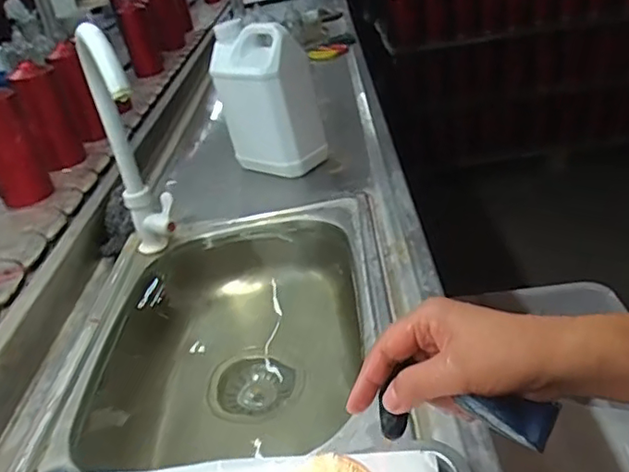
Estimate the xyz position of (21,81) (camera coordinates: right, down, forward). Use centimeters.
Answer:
(-50.5, -26.6, 103.8)

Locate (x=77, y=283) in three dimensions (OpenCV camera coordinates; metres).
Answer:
(-0.329, 0.066, 0.831)

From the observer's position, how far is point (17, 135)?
100.5 centimetres

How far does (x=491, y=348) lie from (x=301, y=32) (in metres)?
1.762

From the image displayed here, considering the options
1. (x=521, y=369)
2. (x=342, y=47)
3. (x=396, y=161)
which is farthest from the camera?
(x=342, y=47)

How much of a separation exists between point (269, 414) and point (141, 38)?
1380 millimetres

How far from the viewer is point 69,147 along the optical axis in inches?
45.39

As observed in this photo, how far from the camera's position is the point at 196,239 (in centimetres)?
83.5

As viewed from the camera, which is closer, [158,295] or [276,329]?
[276,329]

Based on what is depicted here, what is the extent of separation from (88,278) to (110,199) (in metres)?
0.136

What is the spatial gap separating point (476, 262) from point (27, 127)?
144.4cm

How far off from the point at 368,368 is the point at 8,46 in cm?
224.2

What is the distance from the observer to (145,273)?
795 millimetres

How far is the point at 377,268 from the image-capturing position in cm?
67.4

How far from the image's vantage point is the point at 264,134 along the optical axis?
930 millimetres

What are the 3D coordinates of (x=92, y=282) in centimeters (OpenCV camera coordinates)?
(-32.2, 6.8, 86.7)

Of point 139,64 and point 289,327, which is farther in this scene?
point 139,64

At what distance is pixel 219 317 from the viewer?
2.535 feet

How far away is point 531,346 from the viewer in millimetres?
330

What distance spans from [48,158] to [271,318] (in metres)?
0.610

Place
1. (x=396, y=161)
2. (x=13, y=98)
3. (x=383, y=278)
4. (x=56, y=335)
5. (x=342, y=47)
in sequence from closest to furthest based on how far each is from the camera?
(x=383, y=278) < (x=56, y=335) < (x=396, y=161) < (x=13, y=98) < (x=342, y=47)

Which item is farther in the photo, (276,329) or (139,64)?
(139,64)

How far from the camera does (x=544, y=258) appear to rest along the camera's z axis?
6.192 ft
